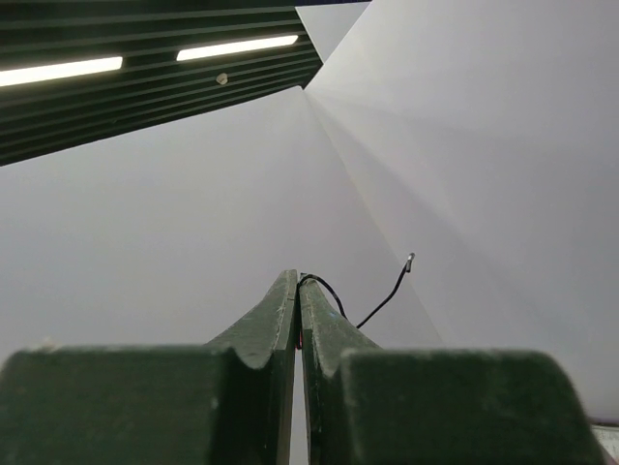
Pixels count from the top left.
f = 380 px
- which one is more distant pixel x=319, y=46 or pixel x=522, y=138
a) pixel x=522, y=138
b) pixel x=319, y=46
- b
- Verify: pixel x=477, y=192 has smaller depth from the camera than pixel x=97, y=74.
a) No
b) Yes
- b
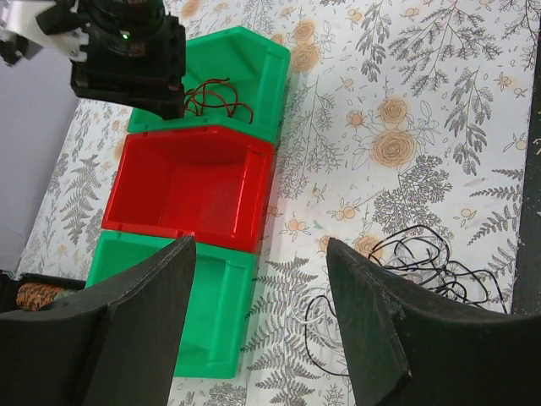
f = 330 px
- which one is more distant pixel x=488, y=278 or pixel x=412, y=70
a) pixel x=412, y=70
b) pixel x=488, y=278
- a
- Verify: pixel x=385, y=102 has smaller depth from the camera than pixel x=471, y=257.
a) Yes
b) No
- b
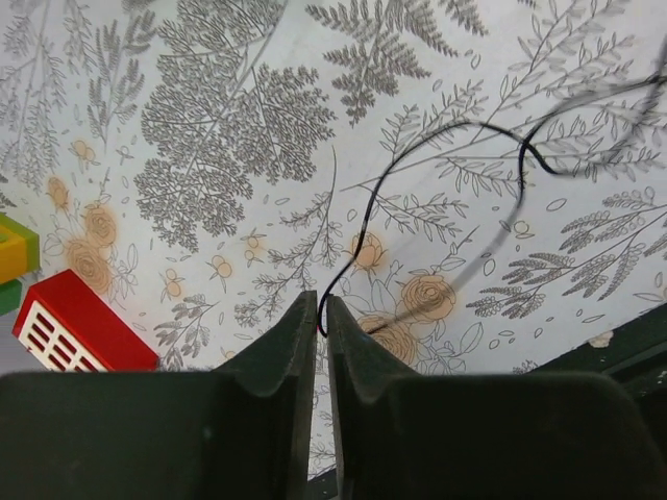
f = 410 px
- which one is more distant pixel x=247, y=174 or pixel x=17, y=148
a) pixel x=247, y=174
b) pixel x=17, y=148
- b
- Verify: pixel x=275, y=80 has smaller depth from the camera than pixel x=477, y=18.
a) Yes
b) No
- b
